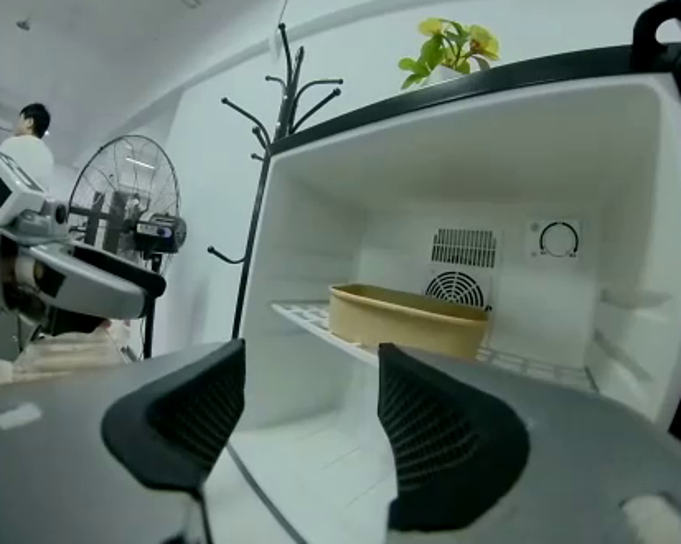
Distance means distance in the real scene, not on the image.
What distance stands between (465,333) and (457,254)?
0.515 feet

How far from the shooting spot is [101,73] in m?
1.499

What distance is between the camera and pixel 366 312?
0.797 feet

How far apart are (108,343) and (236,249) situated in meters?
1.704

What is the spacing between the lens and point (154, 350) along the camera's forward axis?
4.410 ft

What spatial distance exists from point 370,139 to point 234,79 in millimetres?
1425

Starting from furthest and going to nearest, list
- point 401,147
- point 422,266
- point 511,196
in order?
point 422,266, point 511,196, point 401,147

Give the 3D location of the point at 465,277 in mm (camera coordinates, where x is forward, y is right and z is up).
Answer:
(323, 167, -11)

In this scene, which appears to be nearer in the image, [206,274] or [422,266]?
[422,266]

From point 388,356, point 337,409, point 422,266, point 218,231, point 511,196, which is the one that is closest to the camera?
point 388,356

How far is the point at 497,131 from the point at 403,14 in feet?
3.341

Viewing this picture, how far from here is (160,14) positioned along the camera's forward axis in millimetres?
1400

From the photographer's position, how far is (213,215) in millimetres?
1073

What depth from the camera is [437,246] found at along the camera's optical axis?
1.160 feet

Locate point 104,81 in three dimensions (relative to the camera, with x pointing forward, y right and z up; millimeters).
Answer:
(1599, -2775, 2150)

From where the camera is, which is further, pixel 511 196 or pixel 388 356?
pixel 511 196

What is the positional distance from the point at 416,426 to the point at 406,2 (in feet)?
4.031

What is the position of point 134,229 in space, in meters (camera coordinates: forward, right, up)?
(0.736, -0.766, 0.130)

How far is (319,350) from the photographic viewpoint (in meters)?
0.411

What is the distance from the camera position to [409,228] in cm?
38.3

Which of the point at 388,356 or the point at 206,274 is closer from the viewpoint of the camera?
the point at 388,356

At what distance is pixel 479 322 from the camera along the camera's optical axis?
20.7 centimetres

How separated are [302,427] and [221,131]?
4.382 ft
